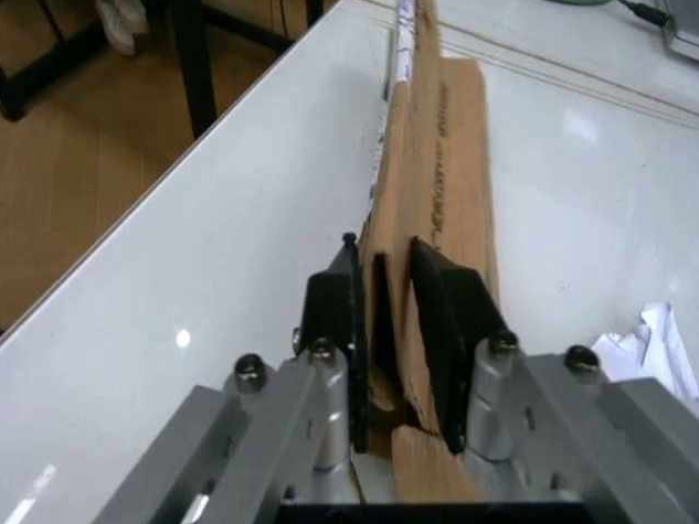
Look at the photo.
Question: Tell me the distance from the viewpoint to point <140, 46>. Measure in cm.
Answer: 161 cm

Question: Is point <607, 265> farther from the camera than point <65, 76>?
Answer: no

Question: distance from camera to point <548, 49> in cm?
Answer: 32 cm

